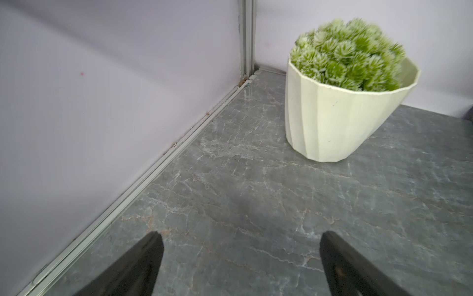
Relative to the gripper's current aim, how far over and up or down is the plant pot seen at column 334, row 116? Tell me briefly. Jog 10.2 centimetres to the right and 3.4 centimetres up.
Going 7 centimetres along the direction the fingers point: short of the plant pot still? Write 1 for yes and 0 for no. 1
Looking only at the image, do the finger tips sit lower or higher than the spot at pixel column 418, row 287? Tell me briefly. In the image, the finger tips appear higher than the spot at pixel column 418, row 287.
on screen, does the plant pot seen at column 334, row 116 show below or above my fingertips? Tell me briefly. In the photo, the plant pot seen at column 334, row 116 is above the fingertips.
